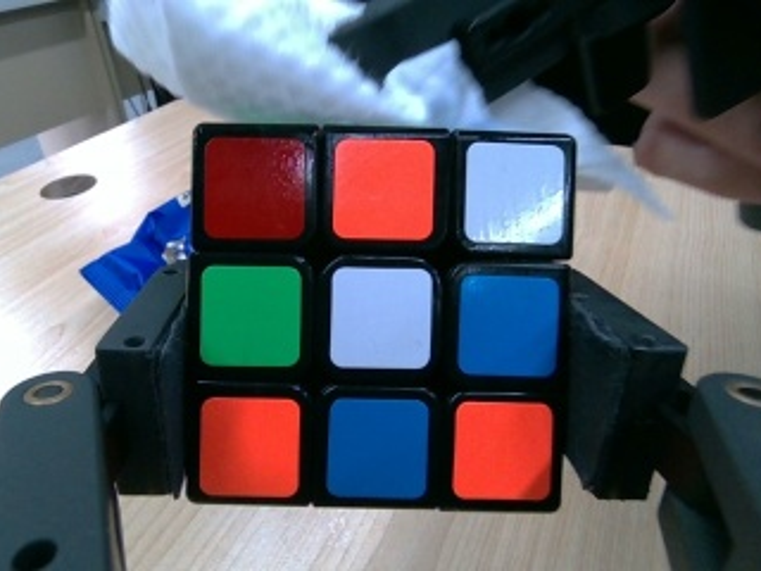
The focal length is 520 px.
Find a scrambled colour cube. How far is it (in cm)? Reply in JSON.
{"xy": [381, 315], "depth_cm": 8.0}
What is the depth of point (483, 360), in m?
0.080
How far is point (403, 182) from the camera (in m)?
0.080
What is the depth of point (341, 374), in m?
0.081
